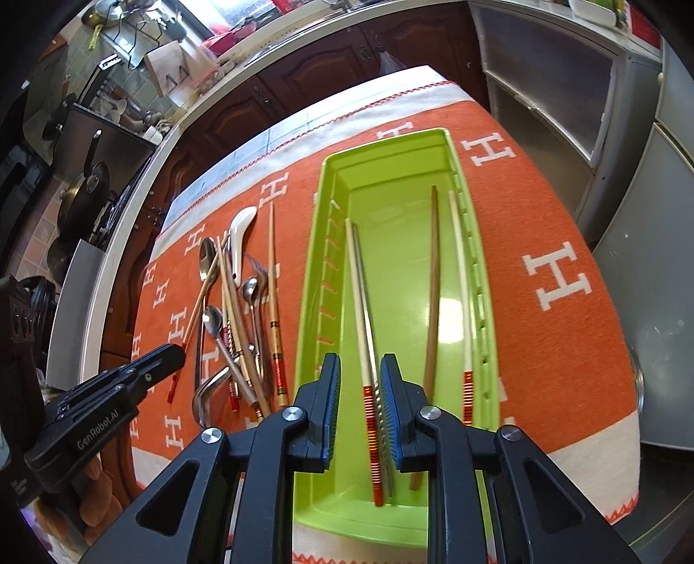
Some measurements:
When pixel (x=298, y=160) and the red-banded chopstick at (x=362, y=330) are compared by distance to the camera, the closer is the red-banded chopstick at (x=362, y=330).
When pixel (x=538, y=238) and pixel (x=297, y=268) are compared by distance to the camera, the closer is pixel (x=538, y=238).
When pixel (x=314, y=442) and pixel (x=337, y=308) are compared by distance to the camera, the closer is pixel (x=314, y=442).
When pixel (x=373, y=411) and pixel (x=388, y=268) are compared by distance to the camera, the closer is pixel (x=373, y=411).
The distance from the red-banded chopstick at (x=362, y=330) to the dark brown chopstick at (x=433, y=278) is 6.5 cm.
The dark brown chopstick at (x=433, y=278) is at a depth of 19.2 cm.
